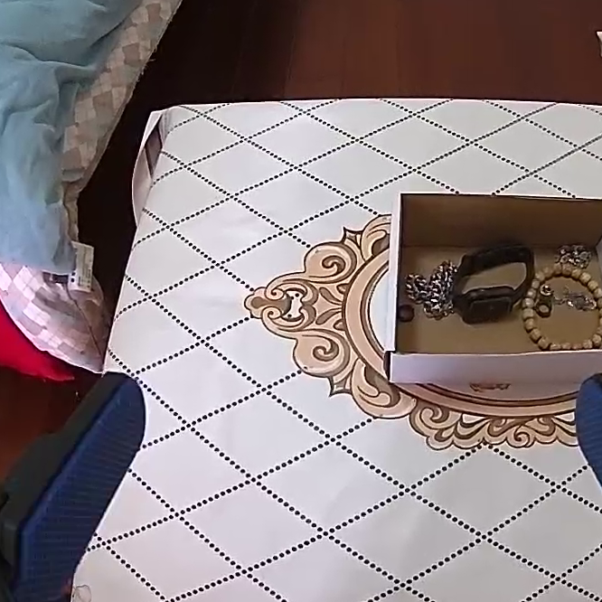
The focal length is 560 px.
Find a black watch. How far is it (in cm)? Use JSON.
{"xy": [484, 304], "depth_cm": 38.9}
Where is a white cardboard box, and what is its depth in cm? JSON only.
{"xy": [494, 356], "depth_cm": 32.4}
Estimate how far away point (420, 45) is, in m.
1.269
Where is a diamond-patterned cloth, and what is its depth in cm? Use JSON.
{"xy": [304, 577], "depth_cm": 31.4}
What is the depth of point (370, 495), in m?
0.345
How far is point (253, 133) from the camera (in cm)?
52.6
